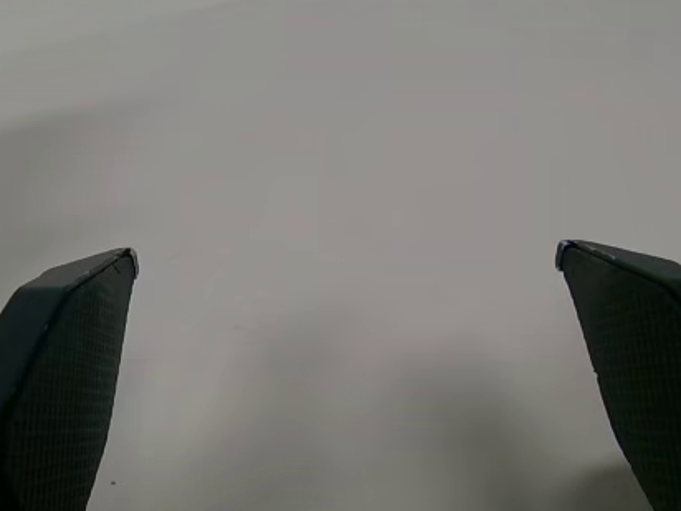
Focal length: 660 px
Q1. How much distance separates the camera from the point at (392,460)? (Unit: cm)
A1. 12.9 cm

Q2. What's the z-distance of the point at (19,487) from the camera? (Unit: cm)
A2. 6.1 cm

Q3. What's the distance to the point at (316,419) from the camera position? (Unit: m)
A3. 0.138 m

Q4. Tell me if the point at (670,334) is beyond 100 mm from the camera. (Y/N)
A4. N

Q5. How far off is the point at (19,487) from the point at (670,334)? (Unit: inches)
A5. 2.8 in

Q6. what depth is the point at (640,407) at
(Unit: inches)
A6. 3.4 in

